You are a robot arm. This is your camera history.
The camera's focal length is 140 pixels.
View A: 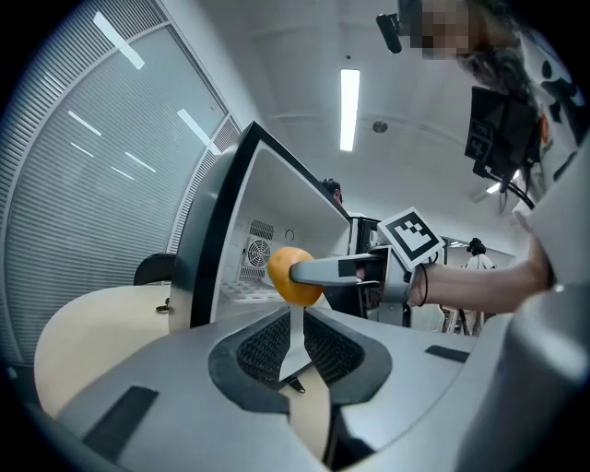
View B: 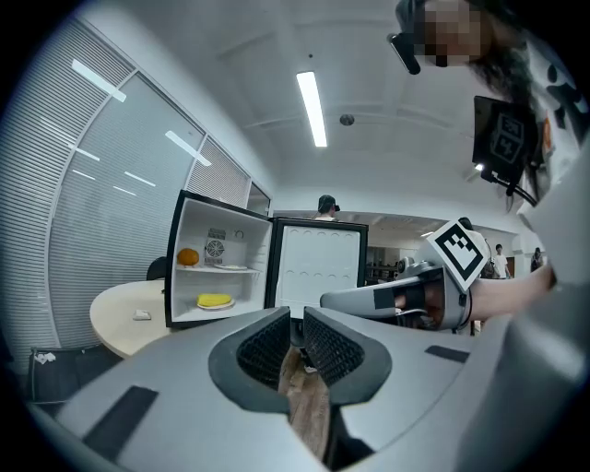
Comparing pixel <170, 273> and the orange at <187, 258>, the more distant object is the orange at <187, 258>.
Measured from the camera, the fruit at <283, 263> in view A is 7.2 in away.
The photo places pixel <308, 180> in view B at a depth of 117.9 in.
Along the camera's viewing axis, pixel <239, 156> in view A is 6.0 in out.
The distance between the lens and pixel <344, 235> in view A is 17.2 in.
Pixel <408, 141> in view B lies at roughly 81.9 in from the camera.
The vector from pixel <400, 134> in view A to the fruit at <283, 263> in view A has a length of 125.7 in.
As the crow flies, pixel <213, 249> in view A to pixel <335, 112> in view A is 107.4 in.
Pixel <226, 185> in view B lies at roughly 70.1 in from the camera.
